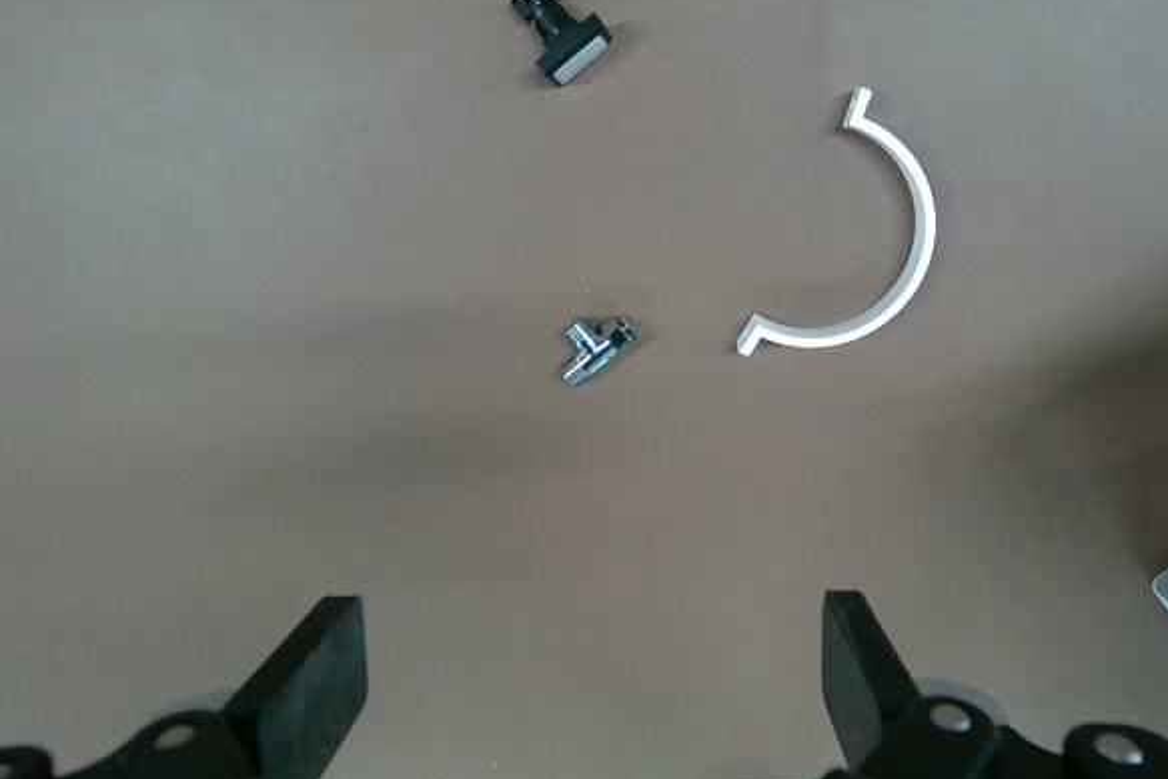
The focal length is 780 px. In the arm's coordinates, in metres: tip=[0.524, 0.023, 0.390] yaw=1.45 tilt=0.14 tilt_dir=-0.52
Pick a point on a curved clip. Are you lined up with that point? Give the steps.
Curved clip: pixel (826, 337)
Going straight down, the gripper lands at: (664, 282)
Error right in the picture ≈ 0.112 m
Error up in the picture ≈ -0.036 m
Picture right, in the arm's axes = (cos(yaw), sin(yaw)) = (cos(1.45), sin(1.45)) = (0.121, 0.993)
Picture up, in the arm's axes = (-sin(yaw), cos(yaw)) = (-0.993, 0.121)
Move = error right × picture right + error up × picture up = 0.112 × (0.121, 0.993) + (-0.036) × (-0.993, 0.121) = (0.049, 0.107) m
Target = tip + move = (0.524, 0.023) + (0.049, 0.107) = (0.573, 0.130) m
Length of the move = √(0.049² + 0.107²) = 0.118 m
Lined up (within 0.02 m)? 0.118 ≥ 0.02, so no
